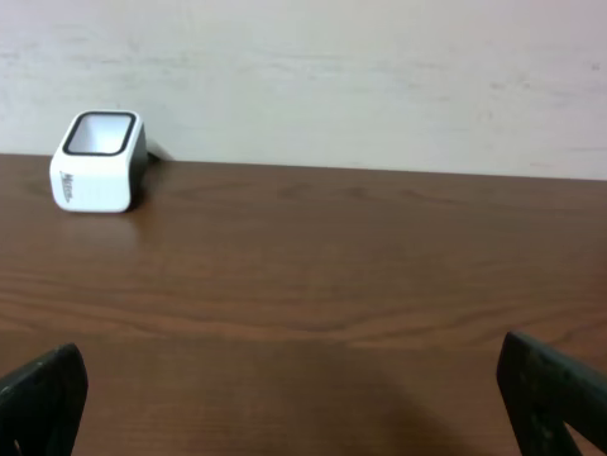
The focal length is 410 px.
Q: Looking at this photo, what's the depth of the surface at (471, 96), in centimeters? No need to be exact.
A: That's 55 cm.
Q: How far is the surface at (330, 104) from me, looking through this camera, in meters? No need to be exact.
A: 0.55 m.
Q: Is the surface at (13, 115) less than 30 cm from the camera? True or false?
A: False
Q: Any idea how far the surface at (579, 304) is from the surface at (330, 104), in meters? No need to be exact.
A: approx 0.36 m
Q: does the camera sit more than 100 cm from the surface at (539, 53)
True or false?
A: False
